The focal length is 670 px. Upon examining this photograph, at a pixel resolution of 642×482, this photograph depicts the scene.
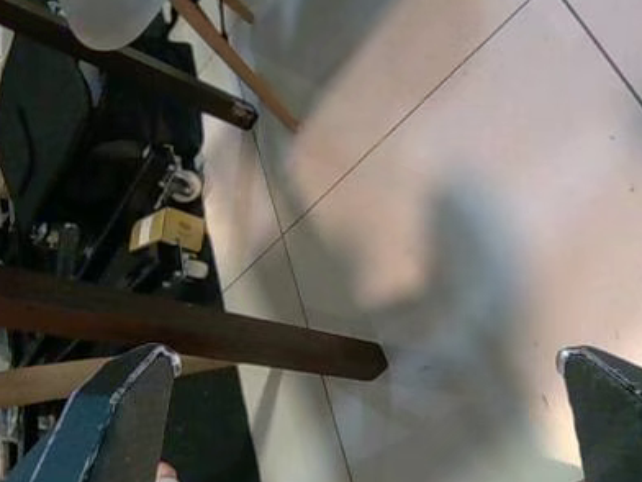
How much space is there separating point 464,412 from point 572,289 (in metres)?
0.202

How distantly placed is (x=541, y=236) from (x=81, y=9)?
2.301 feet

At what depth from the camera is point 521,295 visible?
80.9 cm

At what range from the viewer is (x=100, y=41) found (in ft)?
3.206

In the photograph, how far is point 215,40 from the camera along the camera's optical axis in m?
1.149

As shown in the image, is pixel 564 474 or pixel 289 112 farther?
pixel 289 112

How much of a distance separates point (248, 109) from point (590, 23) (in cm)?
71.0

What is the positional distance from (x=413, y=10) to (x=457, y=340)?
0.540 metres

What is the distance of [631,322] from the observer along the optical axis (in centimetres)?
71.0

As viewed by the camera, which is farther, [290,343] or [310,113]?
[310,113]

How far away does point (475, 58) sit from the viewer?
95.7 centimetres

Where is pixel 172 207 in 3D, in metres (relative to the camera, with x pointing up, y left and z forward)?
(0.072, 0.313, 1.424)

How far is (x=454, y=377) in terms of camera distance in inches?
33.65

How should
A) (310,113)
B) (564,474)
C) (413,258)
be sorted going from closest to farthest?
(564,474), (413,258), (310,113)

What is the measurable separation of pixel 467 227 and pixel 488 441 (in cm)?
27.8

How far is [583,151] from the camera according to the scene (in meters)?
0.797

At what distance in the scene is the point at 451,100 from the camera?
97.1 cm

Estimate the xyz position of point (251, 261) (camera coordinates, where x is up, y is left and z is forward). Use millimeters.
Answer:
(-38, 133, 1281)

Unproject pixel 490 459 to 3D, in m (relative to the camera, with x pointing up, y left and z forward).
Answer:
(-0.260, -0.202, 0.786)

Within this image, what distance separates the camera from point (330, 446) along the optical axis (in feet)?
3.261

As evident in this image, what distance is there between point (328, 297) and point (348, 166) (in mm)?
219

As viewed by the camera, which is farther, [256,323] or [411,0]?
[411,0]

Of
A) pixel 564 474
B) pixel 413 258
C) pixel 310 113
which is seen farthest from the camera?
pixel 310 113
